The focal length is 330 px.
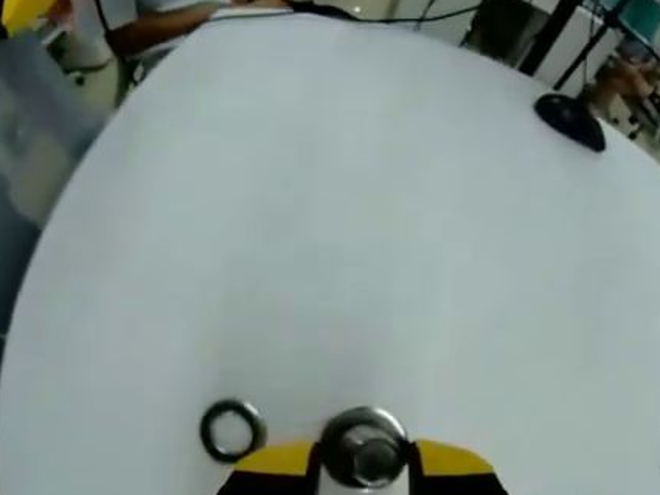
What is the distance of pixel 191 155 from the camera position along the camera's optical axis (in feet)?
0.725

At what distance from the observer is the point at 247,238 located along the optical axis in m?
0.193

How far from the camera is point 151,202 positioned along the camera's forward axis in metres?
0.201

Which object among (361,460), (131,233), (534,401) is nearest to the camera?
(361,460)

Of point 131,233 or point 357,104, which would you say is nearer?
point 131,233

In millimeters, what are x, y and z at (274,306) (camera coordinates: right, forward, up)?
(-30, 175, -31)

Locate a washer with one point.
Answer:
(367, 416)

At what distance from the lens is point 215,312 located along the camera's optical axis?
0.560ft

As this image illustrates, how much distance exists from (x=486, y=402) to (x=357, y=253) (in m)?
0.117

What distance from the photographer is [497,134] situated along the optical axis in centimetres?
26.5

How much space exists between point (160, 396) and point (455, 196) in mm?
227

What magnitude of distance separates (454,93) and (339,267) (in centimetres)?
22.4

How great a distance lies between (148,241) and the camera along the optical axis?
0.615 feet

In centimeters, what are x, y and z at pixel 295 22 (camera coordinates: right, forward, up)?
(-4.6, 33.1, 27.5)

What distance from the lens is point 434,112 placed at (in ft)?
0.871

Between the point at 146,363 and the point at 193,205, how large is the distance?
0.102m

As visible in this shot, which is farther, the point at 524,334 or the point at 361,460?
the point at 524,334

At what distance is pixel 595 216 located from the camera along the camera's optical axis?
0.781ft
